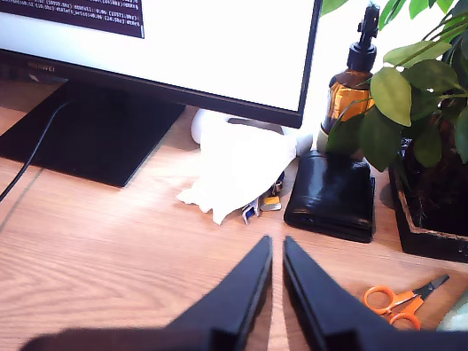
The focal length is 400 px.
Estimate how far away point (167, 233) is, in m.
0.419
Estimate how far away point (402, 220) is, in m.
0.420
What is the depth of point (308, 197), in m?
0.436
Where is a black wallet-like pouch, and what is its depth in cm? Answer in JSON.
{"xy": [331, 203], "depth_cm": 43.1}
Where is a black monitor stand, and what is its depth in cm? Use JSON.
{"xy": [98, 139], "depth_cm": 51.5}
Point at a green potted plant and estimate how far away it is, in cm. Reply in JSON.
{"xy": [461, 112], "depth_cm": 30.1}
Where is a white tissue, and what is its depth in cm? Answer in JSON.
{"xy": [244, 157], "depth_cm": 44.7}
